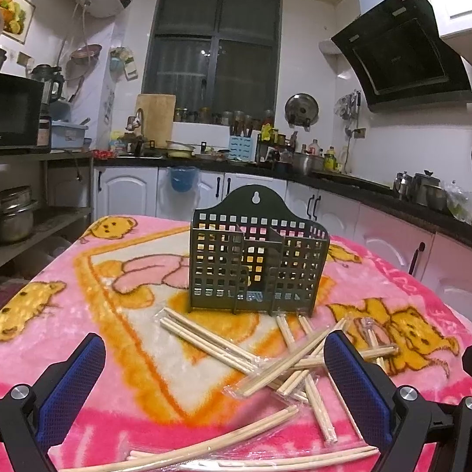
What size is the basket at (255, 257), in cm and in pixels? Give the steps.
Physical span: about 17.7 cm
Opposite edges: (257, 310), (261, 185)
Span in the image = sqrt((261 - 257)^2 + (310 - 185)^2) = 125 px
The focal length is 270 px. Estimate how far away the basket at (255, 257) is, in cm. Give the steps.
Depth = focal length * physical span / span in the image = 270 * 17.7 / 125 = 38.2 cm
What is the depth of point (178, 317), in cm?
32.1
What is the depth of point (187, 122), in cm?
197.8
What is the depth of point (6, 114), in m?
0.587
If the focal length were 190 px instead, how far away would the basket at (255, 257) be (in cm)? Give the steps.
Depth = focal length * physical span / span in the image = 190 * 17.7 / 125 = 26.9 cm
